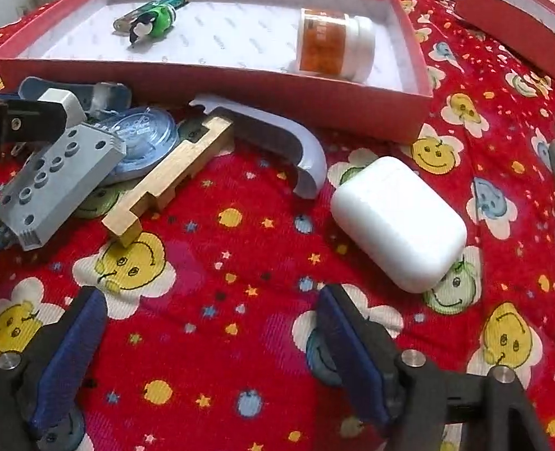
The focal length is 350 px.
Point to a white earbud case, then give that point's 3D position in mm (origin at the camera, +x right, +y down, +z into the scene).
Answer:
(397, 223), at (46, 0, 125)

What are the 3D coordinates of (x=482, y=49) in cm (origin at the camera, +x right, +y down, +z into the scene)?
(20.1, -15.4, 25.2)

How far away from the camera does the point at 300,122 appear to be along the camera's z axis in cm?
17.0

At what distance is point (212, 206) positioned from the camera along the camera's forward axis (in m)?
0.144

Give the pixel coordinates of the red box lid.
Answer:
(550, 41)

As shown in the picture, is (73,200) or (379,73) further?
(379,73)

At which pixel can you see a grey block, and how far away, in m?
(60, 187), 0.118 m

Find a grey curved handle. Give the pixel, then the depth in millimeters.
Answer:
(268,138), 156 millimeters

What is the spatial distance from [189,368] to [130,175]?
8.6 centimetres

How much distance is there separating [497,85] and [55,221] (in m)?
0.304

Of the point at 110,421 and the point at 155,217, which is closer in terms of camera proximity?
the point at 110,421

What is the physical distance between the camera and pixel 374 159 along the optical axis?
168 millimetres

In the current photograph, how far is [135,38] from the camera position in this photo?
209mm

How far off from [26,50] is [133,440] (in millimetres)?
272

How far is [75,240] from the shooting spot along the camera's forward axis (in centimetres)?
12.9

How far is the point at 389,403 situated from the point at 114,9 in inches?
14.00

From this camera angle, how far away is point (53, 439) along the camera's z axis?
84mm

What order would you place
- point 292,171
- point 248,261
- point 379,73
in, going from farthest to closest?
point 379,73 > point 292,171 > point 248,261

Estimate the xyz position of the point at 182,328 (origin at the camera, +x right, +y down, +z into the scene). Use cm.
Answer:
(-3.3, 3.7, 11.6)

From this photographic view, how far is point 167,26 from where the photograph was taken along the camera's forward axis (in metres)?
0.216

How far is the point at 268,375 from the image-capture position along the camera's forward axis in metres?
0.111
